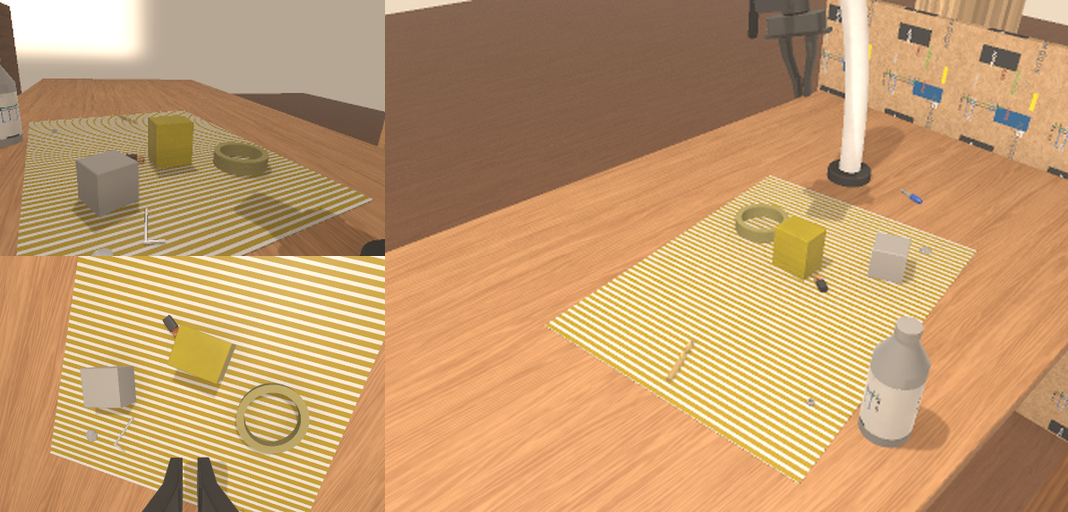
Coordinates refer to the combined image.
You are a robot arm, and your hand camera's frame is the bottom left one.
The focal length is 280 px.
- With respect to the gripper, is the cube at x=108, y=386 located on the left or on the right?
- left
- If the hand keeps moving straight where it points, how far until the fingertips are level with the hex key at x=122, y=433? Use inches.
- 11.5 in
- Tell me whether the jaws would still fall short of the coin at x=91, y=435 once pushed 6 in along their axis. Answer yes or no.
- yes
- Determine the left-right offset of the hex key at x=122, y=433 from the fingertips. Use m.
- left: 0.110 m
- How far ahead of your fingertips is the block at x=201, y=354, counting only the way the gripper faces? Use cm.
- 20.2 cm
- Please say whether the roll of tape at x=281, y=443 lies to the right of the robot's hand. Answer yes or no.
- yes
